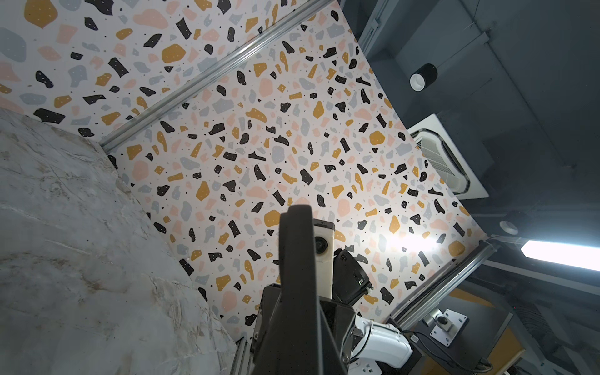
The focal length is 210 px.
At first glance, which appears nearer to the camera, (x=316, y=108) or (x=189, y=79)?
(x=189, y=79)

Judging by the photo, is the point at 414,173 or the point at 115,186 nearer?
the point at 115,186

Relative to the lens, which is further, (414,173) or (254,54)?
(414,173)

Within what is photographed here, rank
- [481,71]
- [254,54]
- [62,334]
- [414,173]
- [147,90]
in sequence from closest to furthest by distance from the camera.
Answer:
[62,334]
[147,90]
[254,54]
[414,173]
[481,71]

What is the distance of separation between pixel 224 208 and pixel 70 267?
16.12 inches

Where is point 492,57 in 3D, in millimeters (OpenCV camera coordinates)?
(1903, -1265, 2035)

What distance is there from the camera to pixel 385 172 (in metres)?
0.824

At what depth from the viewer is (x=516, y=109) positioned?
209.1cm

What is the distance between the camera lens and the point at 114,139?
665 mm

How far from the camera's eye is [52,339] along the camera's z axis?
26.7 centimetres

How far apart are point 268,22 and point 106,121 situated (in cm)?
57.8

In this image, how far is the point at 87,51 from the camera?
0.448 meters

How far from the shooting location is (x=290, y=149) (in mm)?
771

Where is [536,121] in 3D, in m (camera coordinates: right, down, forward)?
(2.305, -0.690, 2.019)

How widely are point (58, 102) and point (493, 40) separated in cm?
304.9

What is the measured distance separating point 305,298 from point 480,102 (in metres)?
3.178

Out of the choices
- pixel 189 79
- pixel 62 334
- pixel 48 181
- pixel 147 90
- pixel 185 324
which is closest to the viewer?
pixel 62 334

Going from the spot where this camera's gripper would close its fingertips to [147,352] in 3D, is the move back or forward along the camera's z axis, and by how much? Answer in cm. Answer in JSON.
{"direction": "forward", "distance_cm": 27.4}

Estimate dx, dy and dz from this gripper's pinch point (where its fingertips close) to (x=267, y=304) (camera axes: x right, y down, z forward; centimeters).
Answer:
(-2.8, 4.9, 11.6)

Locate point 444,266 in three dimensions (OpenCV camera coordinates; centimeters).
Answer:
(56.5, 24.2, 79.7)

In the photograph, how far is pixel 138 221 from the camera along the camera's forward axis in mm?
570

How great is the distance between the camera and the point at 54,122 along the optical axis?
1.708 ft

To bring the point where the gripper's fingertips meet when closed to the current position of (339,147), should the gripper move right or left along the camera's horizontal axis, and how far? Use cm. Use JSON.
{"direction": "right", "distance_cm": 16.6}

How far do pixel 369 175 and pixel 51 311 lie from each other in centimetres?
84.3

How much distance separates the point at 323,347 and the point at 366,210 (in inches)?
30.59

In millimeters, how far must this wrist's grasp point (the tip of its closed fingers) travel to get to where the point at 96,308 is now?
418

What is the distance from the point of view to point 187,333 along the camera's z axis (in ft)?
1.579
